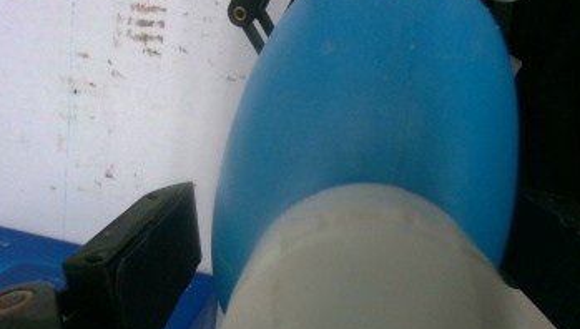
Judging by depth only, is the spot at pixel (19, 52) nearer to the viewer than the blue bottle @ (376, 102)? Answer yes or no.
no
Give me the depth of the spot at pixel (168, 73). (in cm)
31 centimetres
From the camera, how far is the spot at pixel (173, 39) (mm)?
303 millimetres
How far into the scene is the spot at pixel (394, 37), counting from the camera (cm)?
7 centimetres
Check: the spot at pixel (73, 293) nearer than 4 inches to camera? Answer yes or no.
yes
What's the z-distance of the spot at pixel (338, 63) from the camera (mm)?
71 millimetres
